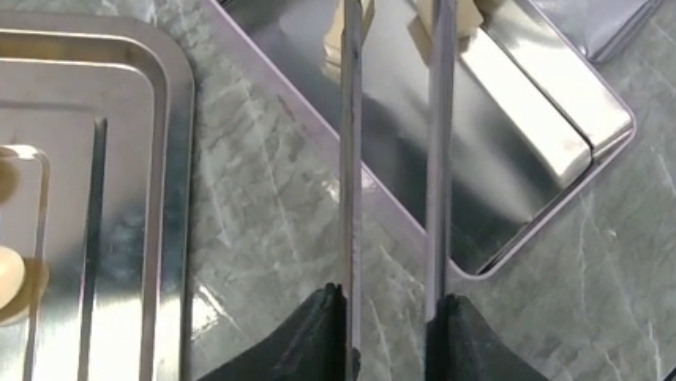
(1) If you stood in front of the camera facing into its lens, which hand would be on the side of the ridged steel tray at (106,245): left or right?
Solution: right
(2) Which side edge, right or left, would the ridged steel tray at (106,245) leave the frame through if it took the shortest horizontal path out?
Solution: left
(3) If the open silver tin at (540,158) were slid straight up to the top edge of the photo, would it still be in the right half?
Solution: yes
